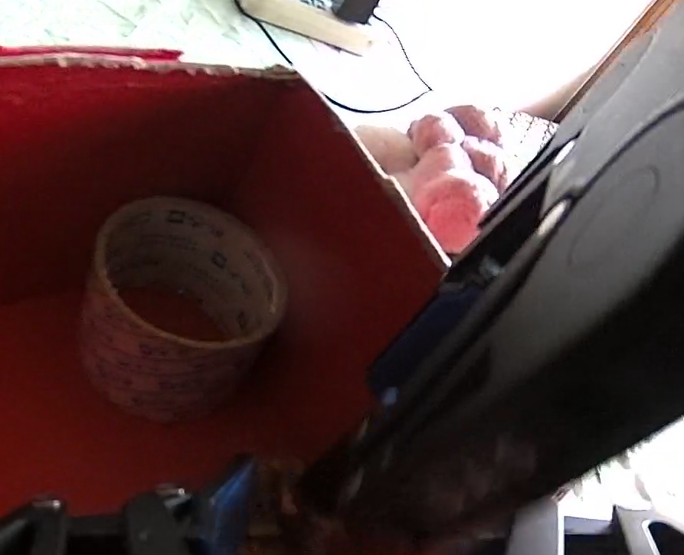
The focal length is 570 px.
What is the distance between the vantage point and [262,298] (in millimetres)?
253

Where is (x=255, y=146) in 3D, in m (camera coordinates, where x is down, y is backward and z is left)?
(-0.059, -0.248, 0.038)

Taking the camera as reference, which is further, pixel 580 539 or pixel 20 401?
pixel 20 401

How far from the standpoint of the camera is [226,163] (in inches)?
9.73

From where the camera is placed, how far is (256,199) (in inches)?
10.06

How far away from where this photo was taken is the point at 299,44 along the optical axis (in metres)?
0.566

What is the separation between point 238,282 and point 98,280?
0.263 feet

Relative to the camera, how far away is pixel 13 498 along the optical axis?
0.181m

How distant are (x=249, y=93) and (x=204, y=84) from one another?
0.021 m

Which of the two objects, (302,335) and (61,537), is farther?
(302,335)

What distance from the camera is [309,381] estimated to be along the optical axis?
0.246 metres

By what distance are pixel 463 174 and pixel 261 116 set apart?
0.334ft

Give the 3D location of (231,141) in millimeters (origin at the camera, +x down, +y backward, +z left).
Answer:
(-59, -238, 47)

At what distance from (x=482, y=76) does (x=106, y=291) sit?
1.076 metres

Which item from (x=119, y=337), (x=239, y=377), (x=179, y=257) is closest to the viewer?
(x=119, y=337)

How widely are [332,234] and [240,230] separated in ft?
0.176

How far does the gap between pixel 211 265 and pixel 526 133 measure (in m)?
1.022

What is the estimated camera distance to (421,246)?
0.623 ft

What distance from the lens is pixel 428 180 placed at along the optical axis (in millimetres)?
280

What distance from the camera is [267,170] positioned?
246 millimetres

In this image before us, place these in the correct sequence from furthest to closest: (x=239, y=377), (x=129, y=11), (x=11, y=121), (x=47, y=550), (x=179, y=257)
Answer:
1. (x=129, y=11)
2. (x=179, y=257)
3. (x=239, y=377)
4. (x=11, y=121)
5. (x=47, y=550)

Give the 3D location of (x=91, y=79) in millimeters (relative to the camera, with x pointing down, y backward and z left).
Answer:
(-69, -172, 85)

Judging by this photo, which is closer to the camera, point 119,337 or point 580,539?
point 580,539
